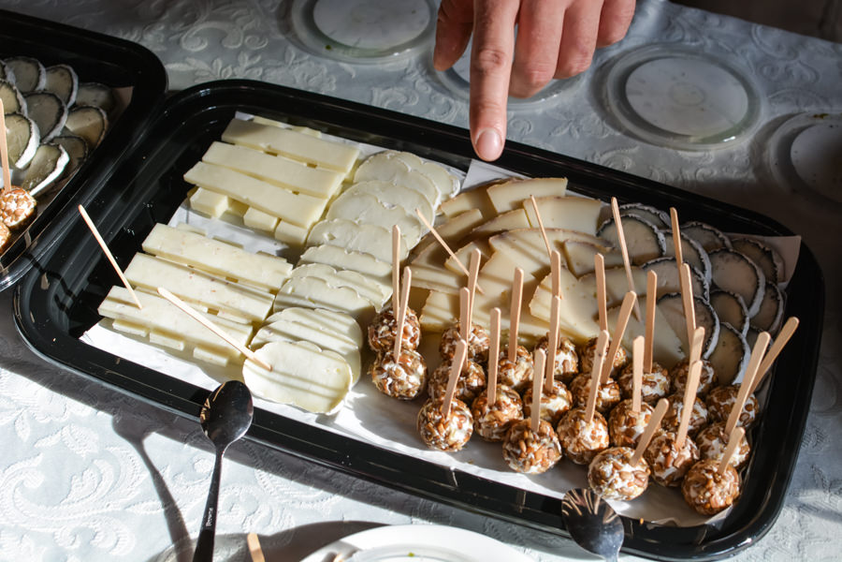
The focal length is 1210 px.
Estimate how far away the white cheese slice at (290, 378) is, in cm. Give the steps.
Edges: (244, 361), (349, 390)
True span ≈ 6.7 cm
Apparent span = √((349 - 244)² + (390 - 361)²) = 109 px
Distance from the camera = focal length × true span / apparent span = 1210 × 6.7 / 109 = 74.4 cm
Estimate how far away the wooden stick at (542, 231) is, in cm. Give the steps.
Edges: (530, 194), (551, 256)
True span ≈ 4.0 cm
Apparent span = √((551 - 530)² + (256 - 194)²) = 65 px
Distance from the camera = focal length × true span / apparent span = 1210 × 4.0 / 65 = 74.5 cm
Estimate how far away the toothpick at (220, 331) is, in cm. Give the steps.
Edges: (158, 288), (271, 371)
True span ≈ 8.4 cm
Apparent span = √((271 - 158)² + (371 - 288)²) = 140 px
Distance from the camera = focal length × true span / apparent span = 1210 × 8.4 / 140 = 72.6 cm
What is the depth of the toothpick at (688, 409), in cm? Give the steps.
Edges: (697, 359), (679, 448)
True span ≈ 4.9 cm
Apparent span = √((697 - 679)² + (448 - 359)²) = 91 px
Distance from the camera = focal length × true span / apparent span = 1210 × 4.9 / 91 = 65.2 cm
